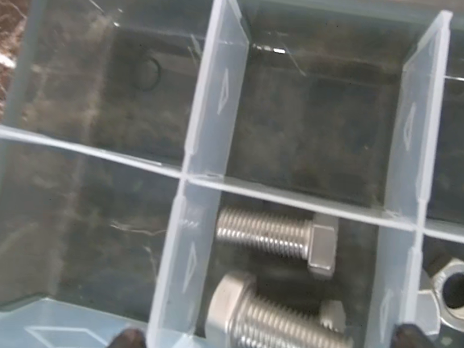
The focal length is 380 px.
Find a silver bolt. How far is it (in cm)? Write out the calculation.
Position in the image: (249, 323)
Edges: (209, 305), (351, 340)
Size in the image = sqrt((351 - 209)^2 + (340 - 305)^2) = 146 px
True size: about 5.6 cm
Depth = focal length * true size / size in the image = 380 * 5.6 / 146 = 14.6 cm
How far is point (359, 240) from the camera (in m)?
0.165
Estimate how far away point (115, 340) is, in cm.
8.6
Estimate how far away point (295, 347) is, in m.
0.145
